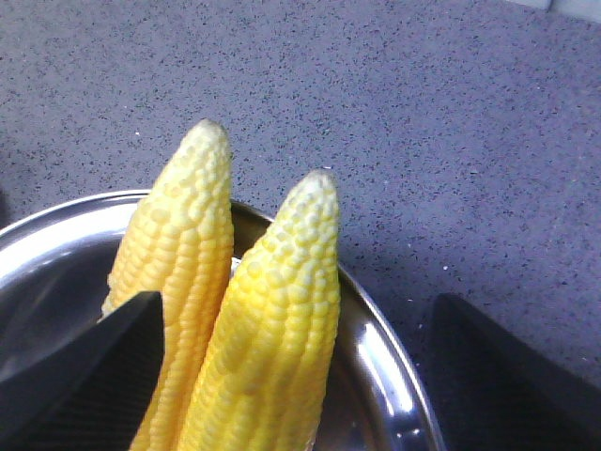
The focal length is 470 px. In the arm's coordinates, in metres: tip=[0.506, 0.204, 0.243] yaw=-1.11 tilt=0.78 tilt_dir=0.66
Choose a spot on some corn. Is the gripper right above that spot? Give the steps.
Corn: at (259, 387)
Spot straight below the gripper: (317, 341)
Gap right in the image ≈ -0.020 m
Gap up in the image ≈ -0.013 m
Image right, in the arm's axes = (cos(yaw), sin(yaw)) = (cos(-1.11), sin(-1.11)) = (0.445, -0.896)
Image up, in the arm's axes = (-sin(yaw), cos(yaw)) = (0.896, 0.445)
Move = gap right × image right + gap up × image up = -0.020 × (0.445, -0.896) + (-0.013) × (0.896, 0.445) = (-0.021, 0.012) m
New position = tip + move = (0.506, 0.204) + (-0.021, 0.012) = (0.485, 0.216) m
Distance to move = √((-0.021)² + 0.012²) = 0.024 m
Lined up (within 0.02 m)? 0.024 ≥ 0.02, so no
